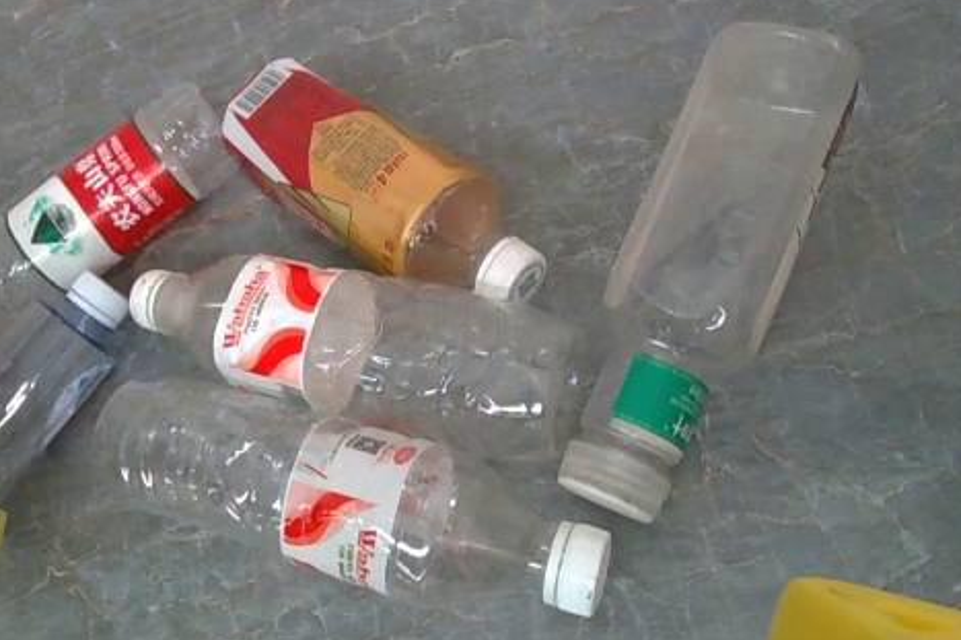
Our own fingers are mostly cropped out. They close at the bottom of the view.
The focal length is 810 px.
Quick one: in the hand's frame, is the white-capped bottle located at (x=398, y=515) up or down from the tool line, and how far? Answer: down by 12.5cm
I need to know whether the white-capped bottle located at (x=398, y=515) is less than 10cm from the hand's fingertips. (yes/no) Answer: no
